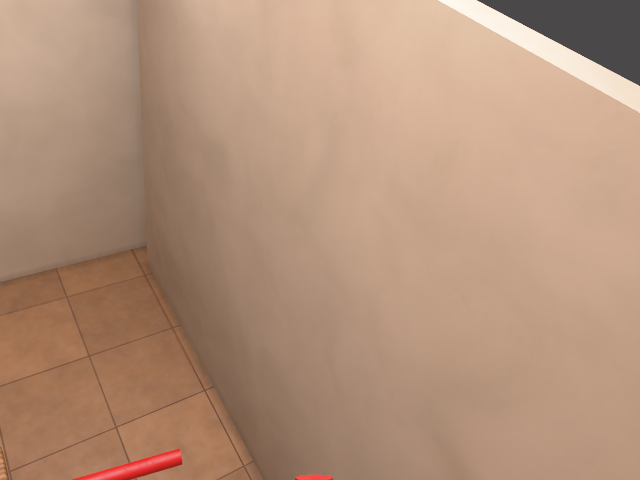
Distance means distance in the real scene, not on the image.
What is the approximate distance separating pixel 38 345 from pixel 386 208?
2319 millimetres

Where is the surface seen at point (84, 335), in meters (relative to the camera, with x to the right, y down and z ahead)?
(-1.275, 0.517, 2.824)

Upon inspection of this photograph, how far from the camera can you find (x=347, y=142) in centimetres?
125.8

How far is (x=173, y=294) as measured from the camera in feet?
9.714

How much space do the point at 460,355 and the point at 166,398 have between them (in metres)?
1.952

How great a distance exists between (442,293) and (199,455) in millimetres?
1822

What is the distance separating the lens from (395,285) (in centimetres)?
123.8

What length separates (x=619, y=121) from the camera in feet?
2.382

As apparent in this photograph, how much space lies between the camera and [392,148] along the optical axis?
44.45 inches

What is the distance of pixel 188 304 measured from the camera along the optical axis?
275.5 centimetres

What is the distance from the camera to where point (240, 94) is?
1.664 meters

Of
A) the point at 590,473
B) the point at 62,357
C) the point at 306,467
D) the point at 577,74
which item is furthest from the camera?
the point at 62,357

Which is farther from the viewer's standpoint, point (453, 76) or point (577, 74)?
point (453, 76)

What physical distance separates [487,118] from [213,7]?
1.127 m

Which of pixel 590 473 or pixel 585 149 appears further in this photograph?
pixel 590 473

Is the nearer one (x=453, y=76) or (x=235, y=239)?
(x=453, y=76)

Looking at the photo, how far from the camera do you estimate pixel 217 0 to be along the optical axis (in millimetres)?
1637

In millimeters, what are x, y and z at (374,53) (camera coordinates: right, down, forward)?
(115, -394, 1103)

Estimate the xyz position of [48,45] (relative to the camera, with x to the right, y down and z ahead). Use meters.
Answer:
(-1.212, -0.868, 2.329)

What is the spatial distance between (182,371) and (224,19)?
184.9cm

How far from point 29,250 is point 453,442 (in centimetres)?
265.5

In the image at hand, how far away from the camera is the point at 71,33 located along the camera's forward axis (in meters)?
2.349

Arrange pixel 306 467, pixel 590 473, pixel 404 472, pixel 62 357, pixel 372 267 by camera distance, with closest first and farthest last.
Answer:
pixel 590 473 < pixel 372 267 < pixel 404 472 < pixel 306 467 < pixel 62 357
